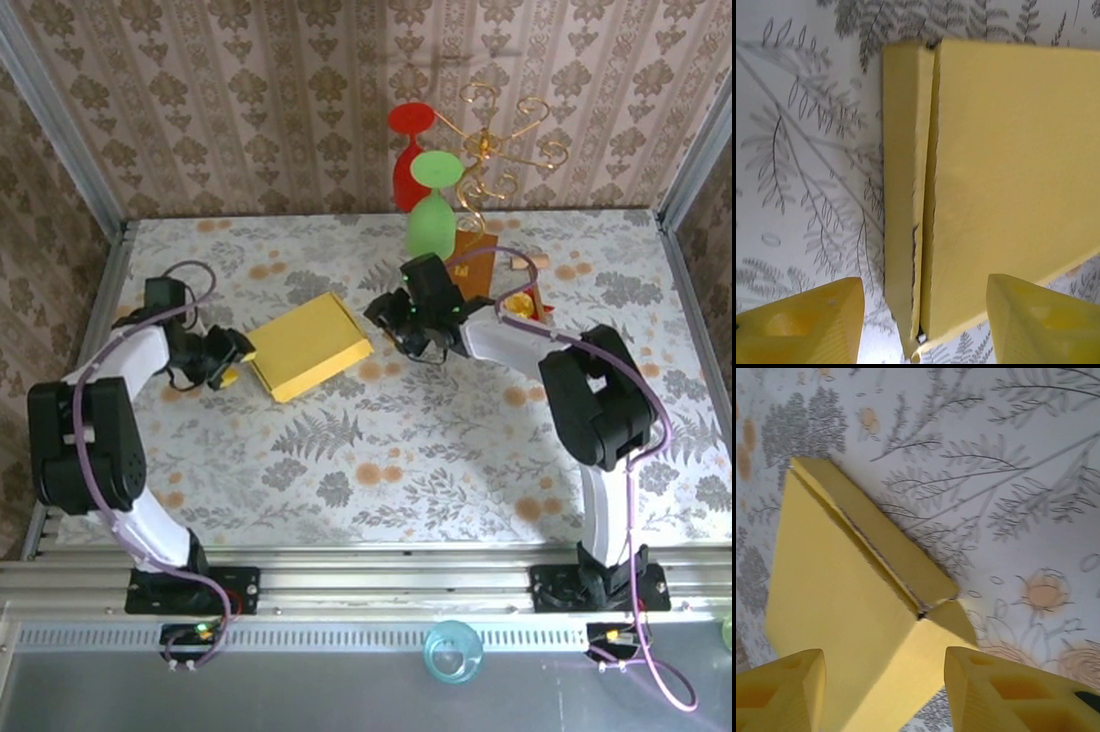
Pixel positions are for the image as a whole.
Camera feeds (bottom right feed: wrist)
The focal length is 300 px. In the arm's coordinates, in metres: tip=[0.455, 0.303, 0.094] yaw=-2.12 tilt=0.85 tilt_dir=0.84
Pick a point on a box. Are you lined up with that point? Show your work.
Box: pixel (833, 610)
Where the gripper would land if it went straight down: (1001, 591)
Offset right in the picture ~ -0.090 m
Offset up in the picture ~ -0.031 m
Picture right, in the arm's axes = (cos(yaw), sin(yaw)) = (cos(-2.12), sin(-2.12)) = (-0.522, -0.853)
Picture up, in the arm's axes = (-sin(yaw), cos(yaw)) = (0.853, -0.522)
Move = offset right * picture right + offset up * picture up = -0.090 * (-0.522, -0.853) + (-0.031) * (0.853, -0.522) = (0.021, 0.093) m
Goal = tip + move = (0.455, 0.303) + (0.021, 0.093) = (0.476, 0.396) m
Distance to move = sqrt(0.021**2 + 0.093**2) = 0.095 m
Lined up (within 0.02 m)? 0.095 >= 0.02, so no
